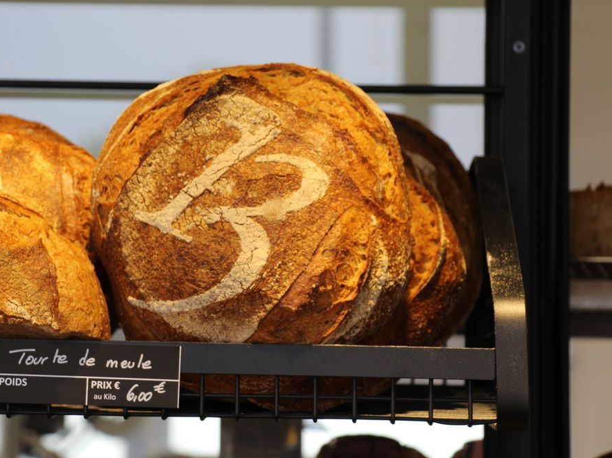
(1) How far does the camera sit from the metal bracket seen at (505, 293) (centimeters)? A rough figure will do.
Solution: 125 cm
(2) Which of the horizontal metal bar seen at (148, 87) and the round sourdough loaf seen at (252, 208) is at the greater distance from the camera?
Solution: The horizontal metal bar
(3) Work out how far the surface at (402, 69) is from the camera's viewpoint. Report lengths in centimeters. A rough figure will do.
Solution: 167 cm
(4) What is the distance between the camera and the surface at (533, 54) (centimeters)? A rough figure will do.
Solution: 156 cm
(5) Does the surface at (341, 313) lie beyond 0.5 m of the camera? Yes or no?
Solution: Yes
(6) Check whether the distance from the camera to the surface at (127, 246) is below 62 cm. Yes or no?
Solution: No
